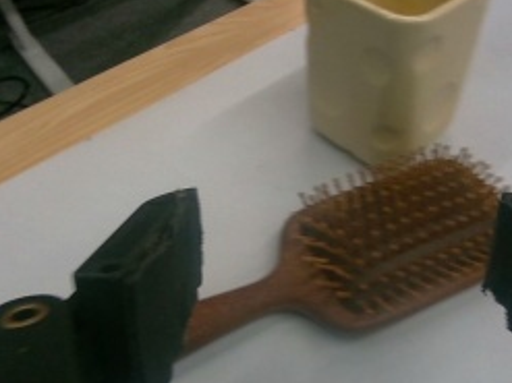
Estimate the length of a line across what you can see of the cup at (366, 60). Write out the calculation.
Physical span ≈ 9.5 cm
Opposite edges: (307, 60), (469, 60)
Span in pixels = 469 - 307 = 162 px
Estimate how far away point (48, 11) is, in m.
1.631
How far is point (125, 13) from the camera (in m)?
1.609
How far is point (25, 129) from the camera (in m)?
0.361
